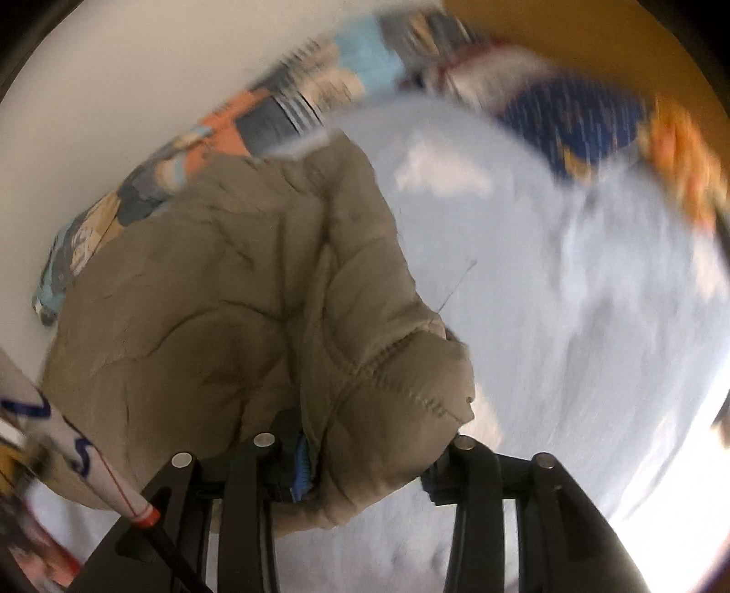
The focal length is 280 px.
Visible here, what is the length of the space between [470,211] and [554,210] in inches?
4.10

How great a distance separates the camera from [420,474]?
0.232 ft

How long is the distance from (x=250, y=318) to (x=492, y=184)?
30.8 cm

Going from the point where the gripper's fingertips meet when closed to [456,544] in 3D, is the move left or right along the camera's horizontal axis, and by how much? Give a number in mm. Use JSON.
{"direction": "right", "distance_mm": 20}

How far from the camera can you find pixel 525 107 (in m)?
0.327

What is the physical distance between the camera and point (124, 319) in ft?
0.449

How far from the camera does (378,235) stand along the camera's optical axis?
134 mm

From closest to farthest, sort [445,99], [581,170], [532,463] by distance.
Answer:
[532,463]
[581,170]
[445,99]

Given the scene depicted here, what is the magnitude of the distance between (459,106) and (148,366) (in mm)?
660

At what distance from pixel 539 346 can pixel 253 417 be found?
197mm

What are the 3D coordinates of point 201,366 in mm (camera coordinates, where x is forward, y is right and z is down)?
(132, -85, 27)

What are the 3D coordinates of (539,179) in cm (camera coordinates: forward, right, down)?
(27.8, 23.4, -17.7)

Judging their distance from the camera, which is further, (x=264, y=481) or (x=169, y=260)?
(x=169, y=260)

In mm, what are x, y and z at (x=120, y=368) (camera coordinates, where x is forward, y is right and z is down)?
(126, -150, 33)

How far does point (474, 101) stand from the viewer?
42.8cm

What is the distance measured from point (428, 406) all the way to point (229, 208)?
191 millimetres

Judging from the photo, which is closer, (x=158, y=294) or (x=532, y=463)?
(x=532, y=463)

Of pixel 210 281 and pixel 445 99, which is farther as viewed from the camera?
pixel 445 99

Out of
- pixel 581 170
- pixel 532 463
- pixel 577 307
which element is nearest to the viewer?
pixel 532 463

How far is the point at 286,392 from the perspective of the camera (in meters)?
0.127

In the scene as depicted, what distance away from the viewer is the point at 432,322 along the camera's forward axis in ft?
0.291

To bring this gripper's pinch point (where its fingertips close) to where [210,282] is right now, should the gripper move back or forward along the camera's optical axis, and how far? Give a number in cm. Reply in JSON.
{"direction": "forward", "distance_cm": 2.6}

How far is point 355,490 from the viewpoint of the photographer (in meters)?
0.073

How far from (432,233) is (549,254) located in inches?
4.69

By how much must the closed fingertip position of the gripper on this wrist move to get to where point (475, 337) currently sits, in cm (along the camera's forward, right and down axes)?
(7.0, 8.6, -2.0)

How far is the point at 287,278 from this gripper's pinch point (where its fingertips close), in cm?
7.4

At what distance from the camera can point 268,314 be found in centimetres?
14.7
